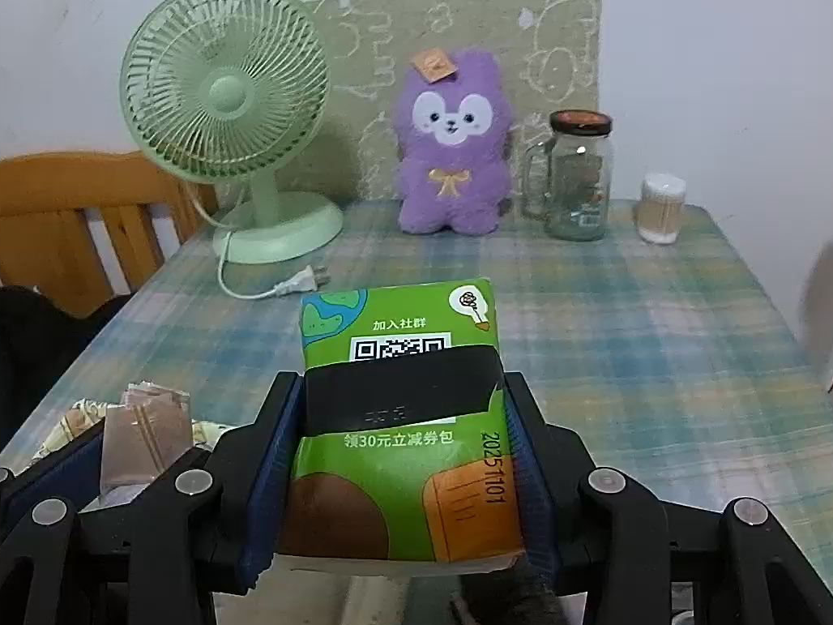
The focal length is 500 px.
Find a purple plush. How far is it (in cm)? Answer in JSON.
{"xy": [450, 124], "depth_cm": 55.6}
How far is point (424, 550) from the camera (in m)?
0.09
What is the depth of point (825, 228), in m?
0.60
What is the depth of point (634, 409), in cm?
33.5
